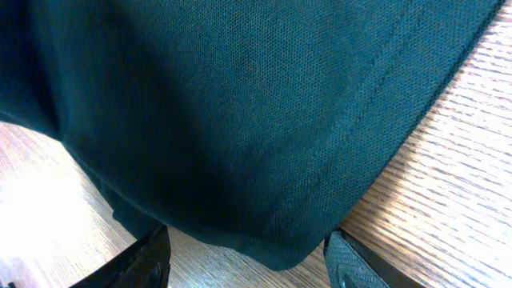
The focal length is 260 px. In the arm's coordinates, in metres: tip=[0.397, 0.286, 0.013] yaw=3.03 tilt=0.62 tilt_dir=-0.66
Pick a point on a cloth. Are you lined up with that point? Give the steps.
Cloth: pixel (234, 109)
Going straight down, the gripper lands at: (275, 221)
Error right in the image ≈ -0.017 m
Error up in the image ≈ 0.047 m
Image right, in the arm's axes = (cos(yaw), sin(yaw)) = (cos(3.03), sin(3.03)) = (-0.994, 0.111)
Image up, in the arm's axes = (-sin(yaw), cos(yaw)) = (-0.111, -0.994)
Move = error right × image right + error up × image up = -0.017 × (-0.994, 0.111) + 0.047 × (-0.111, -0.994) = (0.012, -0.049) m
New position = tip + move = (0.397, 0.286) + (0.012, -0.049) = (0.409, 0.237) m
Length of the move = √(0.012² + (-0.049)²) = 0.050 m
Lined up (within 0.02 m)? 0.050 ≥ 0.02, so no
